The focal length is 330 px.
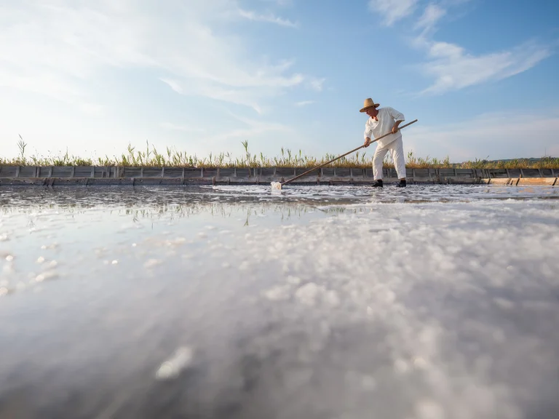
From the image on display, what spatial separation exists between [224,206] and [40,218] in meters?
1.55

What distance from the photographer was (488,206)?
3.17m

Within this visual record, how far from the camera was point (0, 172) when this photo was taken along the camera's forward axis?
31.6 ft

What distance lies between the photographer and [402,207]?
321 cm

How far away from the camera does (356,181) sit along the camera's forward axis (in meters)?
9.27

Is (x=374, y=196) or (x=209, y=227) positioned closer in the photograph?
(x=209, y=227)

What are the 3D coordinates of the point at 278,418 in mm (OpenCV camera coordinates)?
(-2, 329, 520)

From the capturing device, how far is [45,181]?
864cm

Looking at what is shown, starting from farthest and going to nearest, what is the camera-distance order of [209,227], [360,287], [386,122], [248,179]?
[248,179], [386,122], [209,227], [360,287]

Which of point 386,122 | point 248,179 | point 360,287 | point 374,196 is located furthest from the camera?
point 248,179

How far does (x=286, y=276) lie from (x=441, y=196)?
4.48 m

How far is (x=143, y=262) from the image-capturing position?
133 cm

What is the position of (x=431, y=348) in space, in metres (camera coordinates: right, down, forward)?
(0.32, 0.29, 0.70)

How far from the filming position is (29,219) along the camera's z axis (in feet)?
8.07

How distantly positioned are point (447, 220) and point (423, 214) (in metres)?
0.35

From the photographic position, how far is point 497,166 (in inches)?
457

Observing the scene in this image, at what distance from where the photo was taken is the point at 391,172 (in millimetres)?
10297

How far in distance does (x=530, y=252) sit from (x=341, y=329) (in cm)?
113

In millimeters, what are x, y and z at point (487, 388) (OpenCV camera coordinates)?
(358, 308, 569)

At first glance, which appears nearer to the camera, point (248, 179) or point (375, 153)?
point (375, 153)

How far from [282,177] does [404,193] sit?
16.7 feet

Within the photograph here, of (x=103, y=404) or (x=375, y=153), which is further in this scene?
(x=375, y=153)

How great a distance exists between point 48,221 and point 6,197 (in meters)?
3.07
